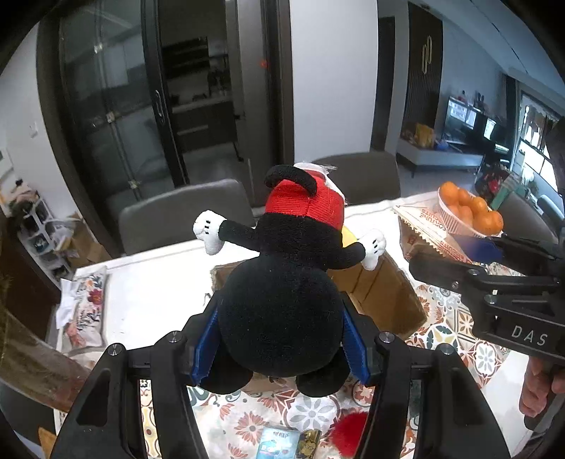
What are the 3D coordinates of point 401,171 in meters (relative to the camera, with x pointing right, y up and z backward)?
(1.538, 0.867, -2.341)

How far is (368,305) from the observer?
0.344 metres

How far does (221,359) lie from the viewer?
91mm

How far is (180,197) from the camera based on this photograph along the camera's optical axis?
50.2 cm

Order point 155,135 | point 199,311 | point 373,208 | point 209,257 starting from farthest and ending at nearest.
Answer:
point 155,135
point 373,208
point 209,257
point 199,311

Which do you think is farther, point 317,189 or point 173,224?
point 173,224

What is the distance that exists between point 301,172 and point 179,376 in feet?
0.317

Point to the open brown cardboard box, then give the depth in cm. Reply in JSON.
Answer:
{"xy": [385, 297], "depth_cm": 28.9}

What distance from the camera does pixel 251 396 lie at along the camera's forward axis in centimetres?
27.1

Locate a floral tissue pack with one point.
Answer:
[85,307]

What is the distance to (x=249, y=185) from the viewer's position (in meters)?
1.685

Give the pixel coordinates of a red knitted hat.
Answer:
(348, 434)

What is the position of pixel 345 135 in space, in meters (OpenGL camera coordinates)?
(0.439, 0.705, -1.297)

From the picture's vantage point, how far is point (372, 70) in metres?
0.981

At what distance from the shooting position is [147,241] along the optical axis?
0.504 m

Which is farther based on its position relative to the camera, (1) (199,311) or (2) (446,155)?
(2) (446,155)

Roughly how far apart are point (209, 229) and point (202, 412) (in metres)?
0.318

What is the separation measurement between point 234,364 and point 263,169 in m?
1.619

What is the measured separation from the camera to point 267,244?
4.01 inches

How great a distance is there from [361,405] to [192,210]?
1.808ft
